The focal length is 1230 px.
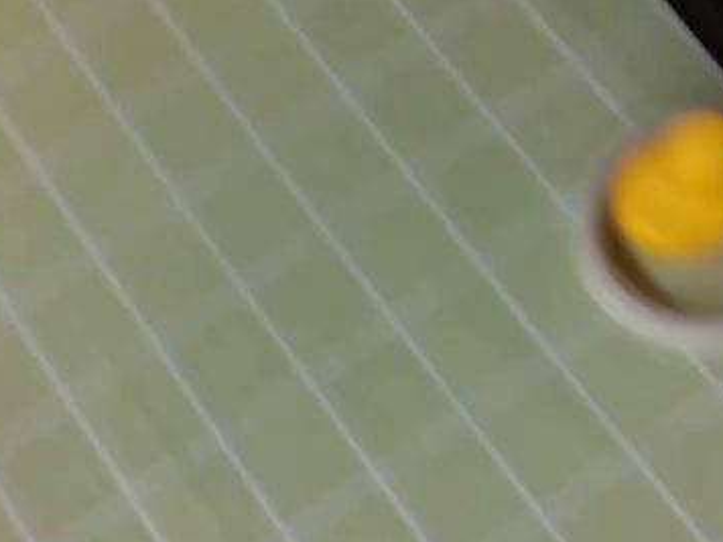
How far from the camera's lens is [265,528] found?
0.444 metres

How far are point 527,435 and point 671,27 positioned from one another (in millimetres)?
177

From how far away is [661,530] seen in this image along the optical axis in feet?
1.410

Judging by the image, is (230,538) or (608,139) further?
(608,139)

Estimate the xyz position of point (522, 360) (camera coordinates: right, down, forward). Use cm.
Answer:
(6.0, 3.3, 45.8)

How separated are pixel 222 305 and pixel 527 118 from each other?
14.1cm

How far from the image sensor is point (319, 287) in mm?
477

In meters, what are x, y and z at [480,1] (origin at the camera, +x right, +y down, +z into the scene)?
(0.048, -0.110, 0.516)

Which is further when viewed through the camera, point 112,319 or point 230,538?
point 112,319

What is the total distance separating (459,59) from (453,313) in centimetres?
10.8

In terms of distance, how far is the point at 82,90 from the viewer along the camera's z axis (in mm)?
520

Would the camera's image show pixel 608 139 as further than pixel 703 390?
Yes

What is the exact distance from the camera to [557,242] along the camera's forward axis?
1.553 ft

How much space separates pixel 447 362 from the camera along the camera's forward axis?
18.12 inches

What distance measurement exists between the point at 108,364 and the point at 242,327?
0.176 ft

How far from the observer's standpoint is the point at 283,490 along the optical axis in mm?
448

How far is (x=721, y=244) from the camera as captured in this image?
0.464 metres

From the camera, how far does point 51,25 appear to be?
0.534 m

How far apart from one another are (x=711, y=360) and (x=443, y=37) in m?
0.170

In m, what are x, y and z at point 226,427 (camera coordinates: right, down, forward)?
(-0.051, 0.059, 0.459)

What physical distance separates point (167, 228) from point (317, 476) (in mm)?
119
